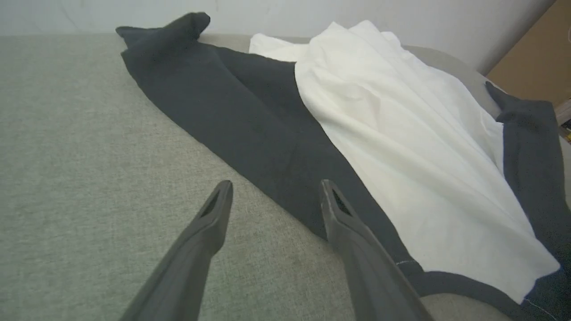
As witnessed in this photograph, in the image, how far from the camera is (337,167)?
0.19 metres

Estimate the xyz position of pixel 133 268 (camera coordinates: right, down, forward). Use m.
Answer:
(-0.085, 0.064, 0.124)

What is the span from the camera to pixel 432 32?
0.64 metres

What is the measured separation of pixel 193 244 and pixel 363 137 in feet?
0.57

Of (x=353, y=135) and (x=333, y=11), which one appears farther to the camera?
(x=333, y=11)

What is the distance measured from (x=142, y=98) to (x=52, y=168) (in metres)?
0.09

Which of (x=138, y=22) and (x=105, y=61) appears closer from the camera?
(x=105, y=61)

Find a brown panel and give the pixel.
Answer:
(540, 58)

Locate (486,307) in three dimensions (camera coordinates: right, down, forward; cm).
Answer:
(14.4, 10.7, 14.6)

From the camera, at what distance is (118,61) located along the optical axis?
0.24 m

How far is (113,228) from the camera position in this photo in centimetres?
13.2

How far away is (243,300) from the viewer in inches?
5.02

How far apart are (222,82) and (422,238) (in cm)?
22.6

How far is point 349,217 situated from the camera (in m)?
0.08

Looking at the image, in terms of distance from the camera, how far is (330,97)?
23.1cm

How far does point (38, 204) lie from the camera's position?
0.433ft

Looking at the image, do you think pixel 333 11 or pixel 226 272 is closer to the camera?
pixel 226 272

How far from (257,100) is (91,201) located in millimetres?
151
